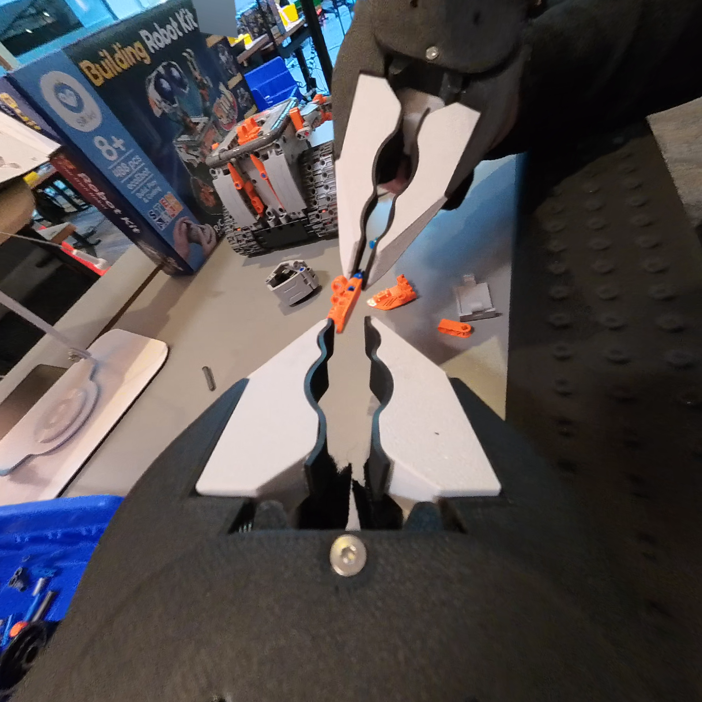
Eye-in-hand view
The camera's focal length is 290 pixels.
**Question:** How much distance lies between the point at (674,98) and the grey tabletop seen at (227,327), point to point?
A: 441 mm B: 1319 mm C: 762 mm
**Answer:** A

**Question:** What's the distance to the grey tabletop seen at (227,327) from the camera position?
A: 2678 mm B: 1324 mm C: 655 mm D: 324 mm
**Answer:** D

**Question:** At what distance from the camera does the point at (674,98) appear?
A: 1356 mm B: 236 mm C: 757 mm D: 422 mm
**Answer:** B

**Question:** Calculate the distance from the point at (571,407) to the point at (672,634).
A: 30 mm B: 50 mm C: 84 mm
**Answer:** C

**Question:** Please compute the straight-line distance between the point at (64,194) and the point at (358,520).
A: 12962 mm B: 6443 mm
**Answer:** B

**Question:** Of the two, the point at (358,520) and the point at (672,634), which one is farther back?
A: the point at (672,634) B: the point at (358,520)
**Answer:** B

